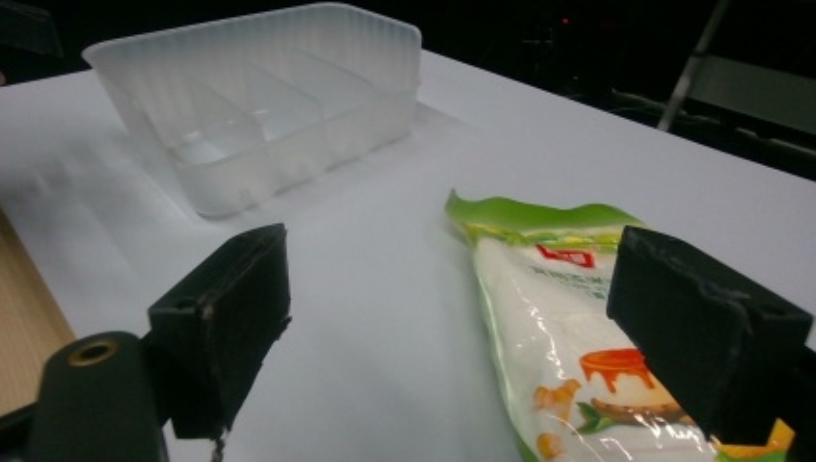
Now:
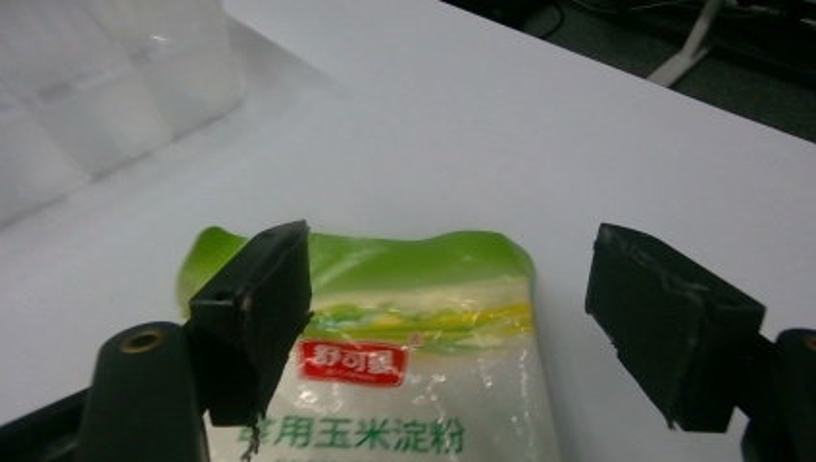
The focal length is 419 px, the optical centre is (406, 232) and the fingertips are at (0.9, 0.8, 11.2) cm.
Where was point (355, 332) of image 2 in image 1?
[556, 245]
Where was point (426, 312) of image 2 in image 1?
[595, 236]
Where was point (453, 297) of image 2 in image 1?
[607, 230]
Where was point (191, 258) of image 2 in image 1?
[447, 206]
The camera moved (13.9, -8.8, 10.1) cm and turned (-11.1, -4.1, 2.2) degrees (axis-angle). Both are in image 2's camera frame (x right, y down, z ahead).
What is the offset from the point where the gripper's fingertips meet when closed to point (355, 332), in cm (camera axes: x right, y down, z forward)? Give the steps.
Match in image 1: (556, 245)
Lens distortion: small
Without the rotation = (556, 245) rotated by (11.1, 4.1, -2.2) degrees = (592, 156)
Shift in x = 592 − 355 = 237 px
Pixels from centre = 592 − 406 = 186 px
Depth = (focal length × move right − pixels from centre × move ahead) / shift = (419 × 13.9 − 186 × 10.1) / 237 = (5824.1 − 1878.6) / 237 = 3945.5 / 237 = 16.6 cm
Right of the camera = (x − centre x) × depth / focal length = (355 − 406) × 16.6 / 419 = -2.0 cm
Down from the camera = (y − centre y) × depth / focal length = (332 − 232) × 16.6 / 419 = 4.0 cm
From the fingertips = (right, down, depth) − fingertips = (-2.0, 4.0, 16.6) − (0.9, 0.8, 11.2) = (-2.9, 3.2, 5.4) cm
If I closed now, would that point be between the fingertips? no
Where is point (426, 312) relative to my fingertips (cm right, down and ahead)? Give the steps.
Match in image 1: (595, 236)
Lens distortion: small
Without the rotation = (595, 236) rotated by (11.1, 4.1, -2.2) degrees = (635, 144)
Shift in x = 635 − 426 = 209 px
Pixels from centre = 635 − 406 = 229 px
Depth = (focal length × move right − pixels from centre × move ahead) / shift = (419 × 13.9 − 229 × 10.1) / 209 = (5824.1 − 2312.9) / 209 = 3511.2 / 209 = 16.8 cm
Right of the camera = (x − centre x) × depth / focal length = (426 − 406) × 16.8 / 419 = 0.8 cm
Down from the camera = (y − centre y) × depth / focal length = (312 − 232) × 16.8 / 419 = 3.2 cm
From the fingertips = (right, down, depth) − fingertips = (0.8, 3.2, 16.8) − (0.9, 0.8, 11.2) = (-0.1, 2.4, 5.6) cm
If I closed now, would that point be between the fingertips? no
